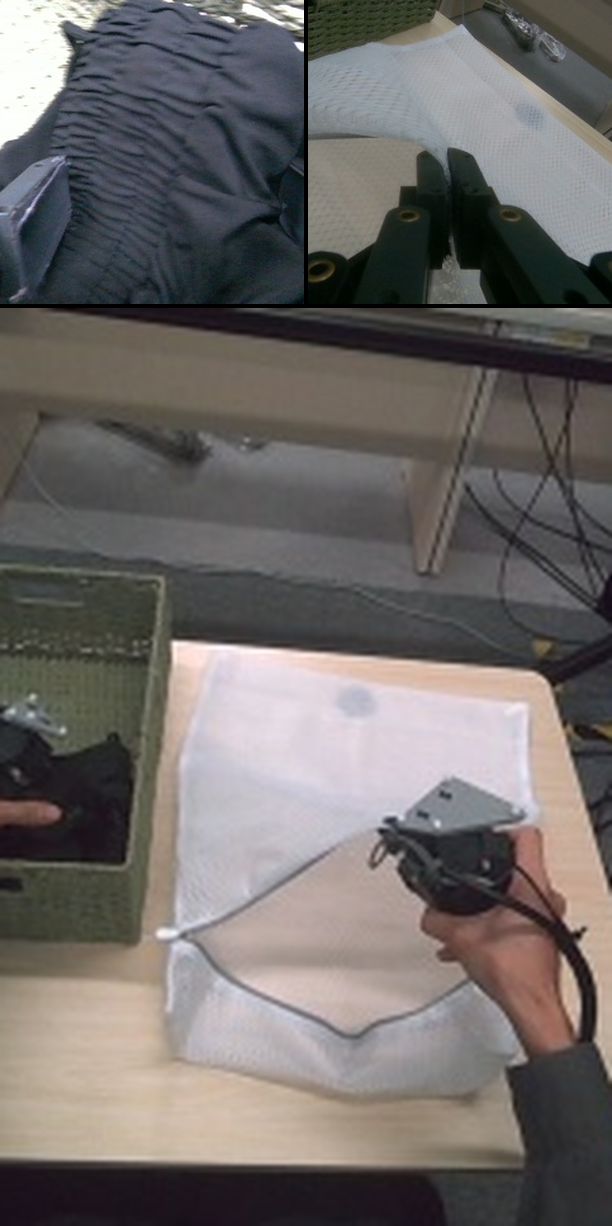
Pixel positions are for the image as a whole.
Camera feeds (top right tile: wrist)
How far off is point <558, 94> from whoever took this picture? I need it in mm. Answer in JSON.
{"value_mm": 1911}
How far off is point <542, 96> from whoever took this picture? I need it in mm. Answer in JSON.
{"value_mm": 457}
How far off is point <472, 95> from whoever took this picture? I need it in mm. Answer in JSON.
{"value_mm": 382}
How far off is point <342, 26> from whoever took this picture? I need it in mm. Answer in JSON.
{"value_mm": 298}
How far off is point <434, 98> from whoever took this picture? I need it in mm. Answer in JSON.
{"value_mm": 347}
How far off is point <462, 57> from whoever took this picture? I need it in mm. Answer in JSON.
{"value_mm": 423}
